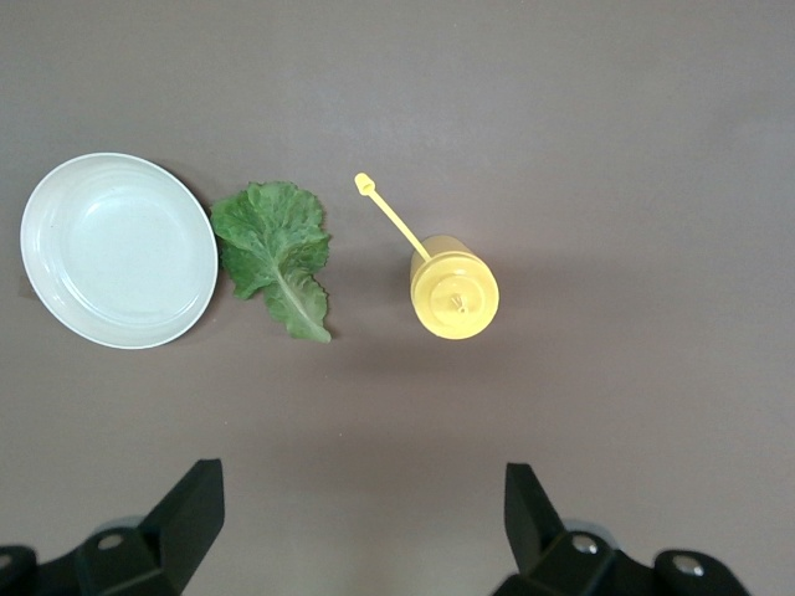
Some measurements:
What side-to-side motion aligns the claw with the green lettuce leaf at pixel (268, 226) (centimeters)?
left by 11.9 cm
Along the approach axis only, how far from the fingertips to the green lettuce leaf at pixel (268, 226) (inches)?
around 13.2 in
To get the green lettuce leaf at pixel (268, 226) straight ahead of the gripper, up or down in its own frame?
up
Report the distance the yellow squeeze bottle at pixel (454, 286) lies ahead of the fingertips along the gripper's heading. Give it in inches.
around 7.0 in
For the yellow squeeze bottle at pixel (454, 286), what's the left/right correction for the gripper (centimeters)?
right by 5.0 cm
